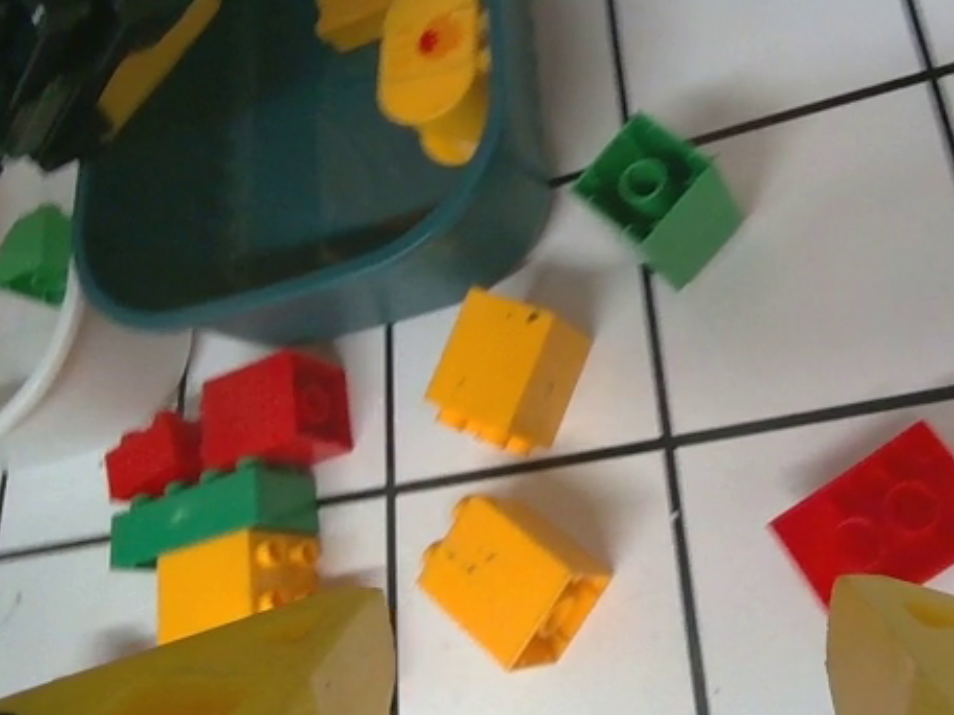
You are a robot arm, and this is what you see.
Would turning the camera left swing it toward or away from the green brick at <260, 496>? toward
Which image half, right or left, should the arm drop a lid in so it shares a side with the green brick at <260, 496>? left
